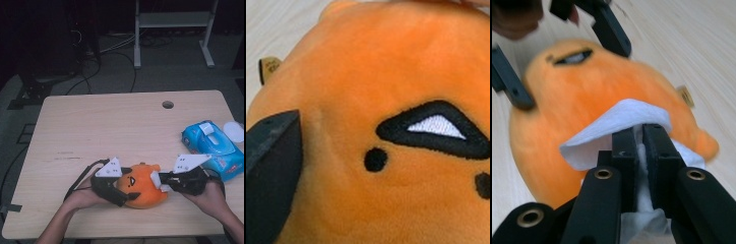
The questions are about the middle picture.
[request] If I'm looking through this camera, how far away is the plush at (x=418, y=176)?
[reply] 8.0 cm
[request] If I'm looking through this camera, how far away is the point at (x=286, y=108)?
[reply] 9.6 cm
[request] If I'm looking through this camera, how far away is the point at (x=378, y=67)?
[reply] 8.9 cm
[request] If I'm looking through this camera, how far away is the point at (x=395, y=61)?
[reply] 8.8 cm
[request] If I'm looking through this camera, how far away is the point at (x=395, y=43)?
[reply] 9.1 cm
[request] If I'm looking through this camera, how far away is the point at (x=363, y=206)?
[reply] 8.1 cm
